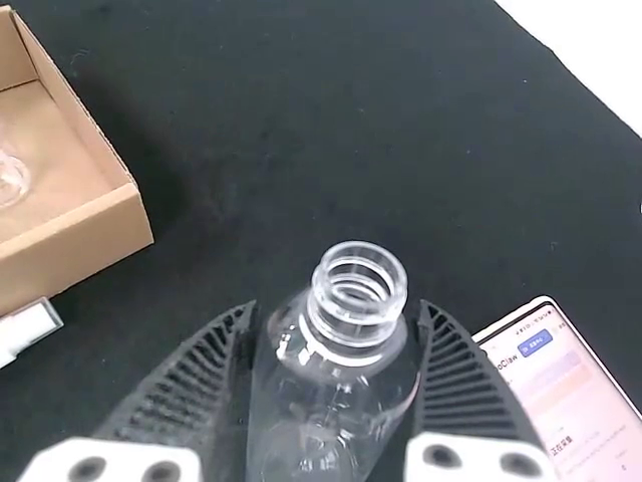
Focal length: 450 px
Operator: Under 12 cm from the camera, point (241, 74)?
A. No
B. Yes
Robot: A. No
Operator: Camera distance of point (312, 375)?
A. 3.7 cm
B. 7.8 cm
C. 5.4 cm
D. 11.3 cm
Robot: D. 11.3 cm
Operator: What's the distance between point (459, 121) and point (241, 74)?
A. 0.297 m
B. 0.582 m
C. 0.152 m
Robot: C. 0.152 m
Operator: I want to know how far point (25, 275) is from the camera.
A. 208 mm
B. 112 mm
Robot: A. 208 mm
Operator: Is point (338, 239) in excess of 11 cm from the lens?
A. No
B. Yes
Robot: B. Yes
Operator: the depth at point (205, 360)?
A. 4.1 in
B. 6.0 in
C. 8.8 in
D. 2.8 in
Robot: A. 4.1 in
